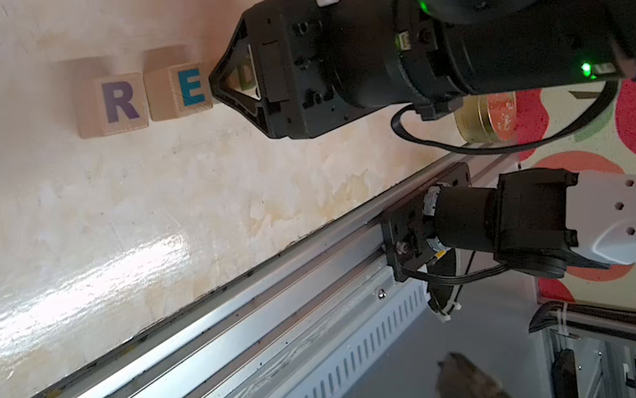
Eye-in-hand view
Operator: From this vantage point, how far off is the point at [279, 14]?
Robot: 20.6 centimeters
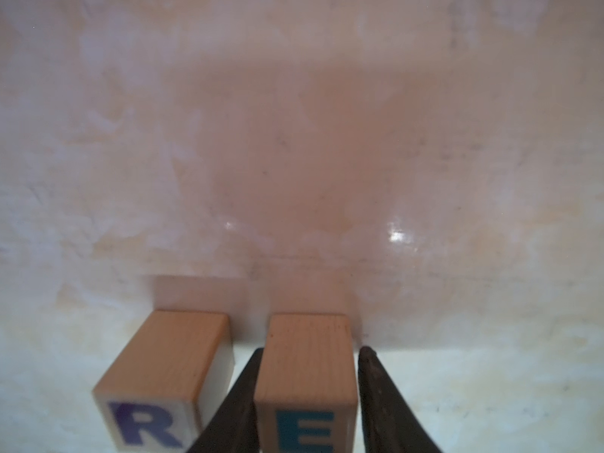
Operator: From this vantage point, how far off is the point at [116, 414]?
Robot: 7.5 centimeters
